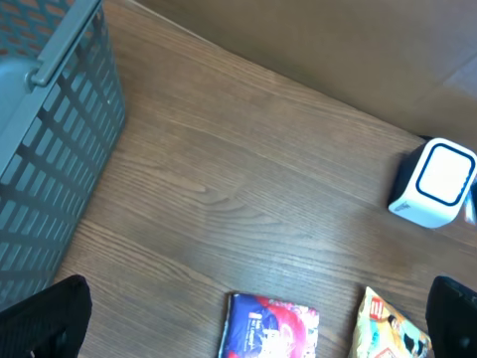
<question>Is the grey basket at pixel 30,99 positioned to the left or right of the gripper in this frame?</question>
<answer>For the grey basket at pixel 30,99, it's left.</answer>
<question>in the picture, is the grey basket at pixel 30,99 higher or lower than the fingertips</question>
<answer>In the picture, the grey basket at pixel 30,99 appears higher than the fingertips.</answer>
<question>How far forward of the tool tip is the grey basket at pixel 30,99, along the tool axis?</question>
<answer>Roughly 179 mm.</answer>
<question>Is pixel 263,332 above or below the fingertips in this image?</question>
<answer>In the image, pixel 263,332 is below the fingertips.</answer>
